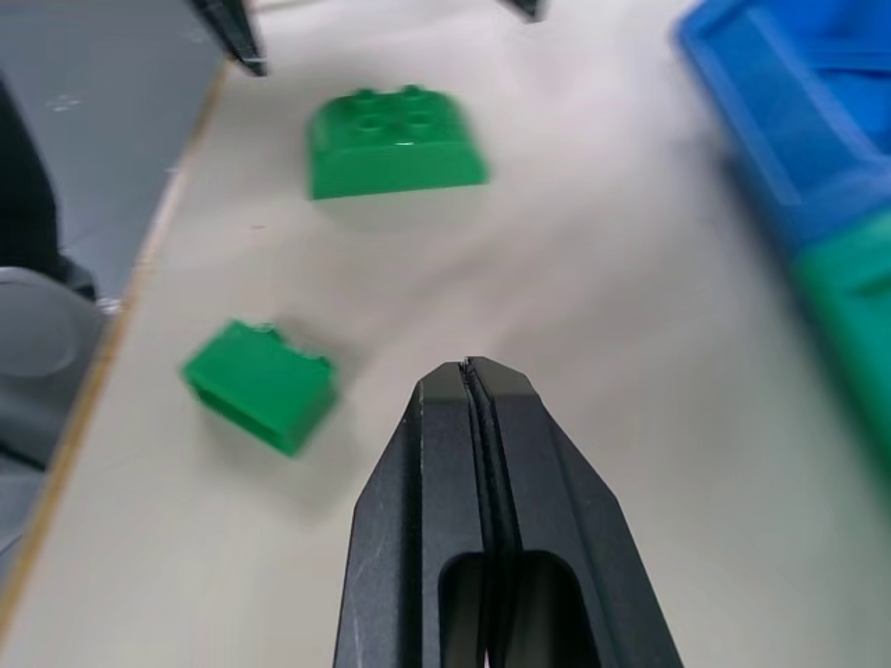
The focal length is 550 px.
Input: Planning a pinch grasp: is the green block at (407, 139) narrower than the 20 millimetres finger gap? (Y/N)
Output: N.
Input: In the real world, how long is the green block at (407, 139) in millimetres? Tell me briefly.
Output: Approximately 57 millimetres.
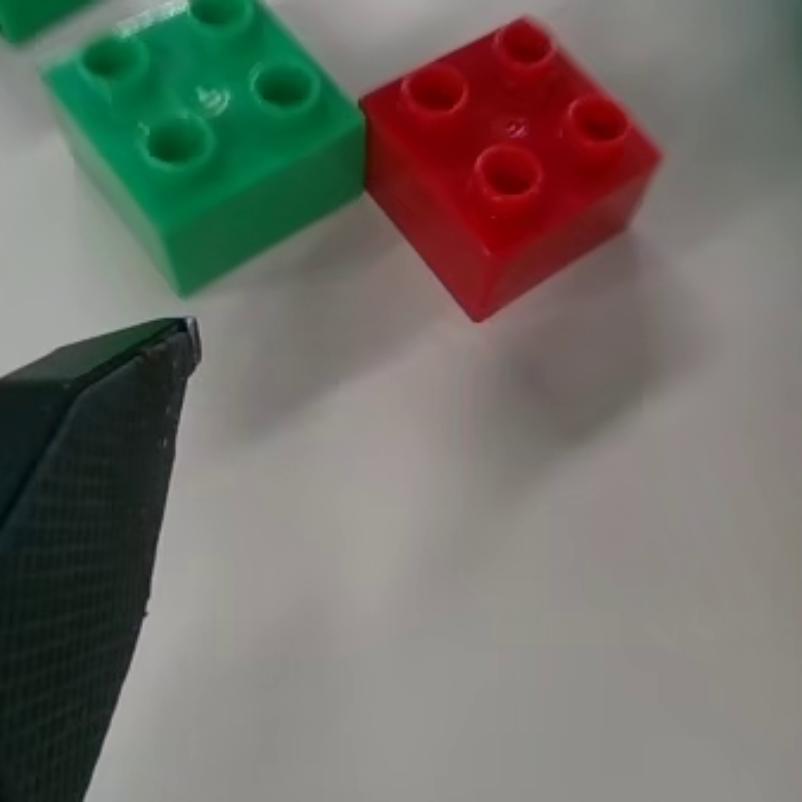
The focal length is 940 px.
Input: Planning a pinch grasp: is the red block at (504, 164) narrower than the 82 millimetres finger gap? (Y/N)
Output: Y.
